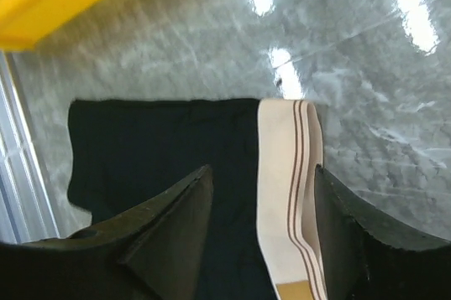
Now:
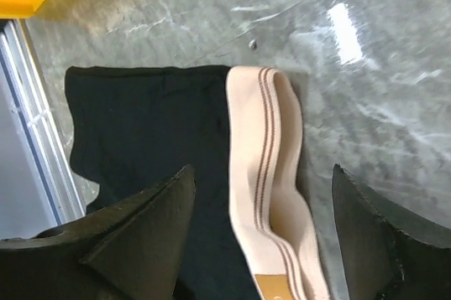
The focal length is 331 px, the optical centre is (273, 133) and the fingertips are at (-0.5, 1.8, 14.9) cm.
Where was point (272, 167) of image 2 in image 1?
[303, 182]
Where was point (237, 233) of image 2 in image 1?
[261, 245]
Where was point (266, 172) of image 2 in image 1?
[298, 187]
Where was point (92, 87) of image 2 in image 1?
[106, 119]
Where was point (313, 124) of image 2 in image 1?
[332, 145]
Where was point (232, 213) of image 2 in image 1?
[259, 226]
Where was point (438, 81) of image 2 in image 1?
[433, 109]
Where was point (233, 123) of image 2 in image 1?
[262, 147]
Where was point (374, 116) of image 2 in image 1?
[384, 136]
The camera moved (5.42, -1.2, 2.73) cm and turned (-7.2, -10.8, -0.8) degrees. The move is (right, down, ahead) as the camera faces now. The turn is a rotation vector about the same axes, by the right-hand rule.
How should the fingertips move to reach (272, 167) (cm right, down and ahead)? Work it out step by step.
Same point in image 1: (303, 182)
Lens distortion: small
Without the rotation = (303, 182) rotated by (7.2, 10.8, 0.8) degrees = (367, 142)
Disparity in x = 367 − 272 = 95 px
Pixels from centre = 367 − 273 = 94 px
Depth = (focal length × move right − pixels from centre × move ahead) ÷ disparity = (331 × 5.42 − 94 × 2.73) ÷ 95 = (1794.02 − 256.62) ÷ 95 = 1537.4 ÷ 95 = 16.2 cm
Right of the camera = (x − centre x) × depth ÷ focal length = (272 − 273) × 16.2 ÷ 331 = 0.0 cm
Down from the camera = (y − centre y) × depth ÷ focal length = (167 − 133) × 16.2 ÷ 331 = 1.7 cm
From the fingertips = (right, down, depth) − fingertips = (0.0, 1.7, 16.2) − (-0.5, 1.8, 14.9) = (0.5, -0.1, 1.3) cm
Would the fingertips close on that exact spot? maybe
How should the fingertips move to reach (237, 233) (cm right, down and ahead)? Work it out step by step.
Same point in image 1: (261, 245)
Lens distortion: small
Without the rotation = (261, 245) rotated by (7.2, 10.8, 0.8) degrees = (322, 201)
Disparity in x = 322 − 237 = 85 px
Pixels from centre = 322 − 273 = 49 px
Depth = (focal length × move right − pixels from centre × move ahead) ÷ disparity = (331 × 5.42 − 49 × 2.73) ÷ 85 = (1794.02 − 133.77) ÷ 85 = 1660.25 ÷ 85 = 19.5 cm
Right of the camera = (x − centre x) × depth ÷ focal length = (237 − 273) × 19.5 ÷ 331 = -2.1 cm
Down from the camera = (y − centre y) × depth ÷ focal length = (233 − 133) × 19.5 ÷ 331 = 5.9 cm
From the fingertips = (right, down, depth) − fingertips = (-2.1, 5.9, 19.5) − (-0.5, 1.8, 14.9) = (-1.6, 4.1, 4.6) cm
Would the fingertips close on that exact spot? no
